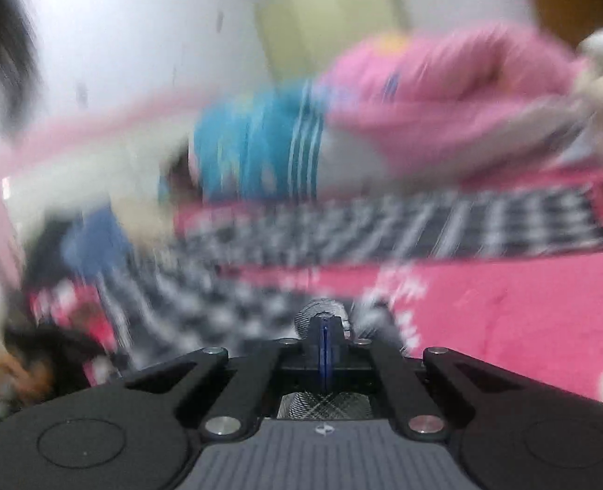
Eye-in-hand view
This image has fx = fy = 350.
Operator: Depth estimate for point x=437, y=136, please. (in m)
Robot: 0.579m
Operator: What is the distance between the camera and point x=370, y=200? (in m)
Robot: 0.688m
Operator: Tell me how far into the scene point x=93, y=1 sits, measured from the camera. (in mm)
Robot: 1285mm
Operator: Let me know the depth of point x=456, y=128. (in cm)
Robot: 55.8cm
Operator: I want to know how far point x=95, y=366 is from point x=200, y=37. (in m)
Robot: 2.158m
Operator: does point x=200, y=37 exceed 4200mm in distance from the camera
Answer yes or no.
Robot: no
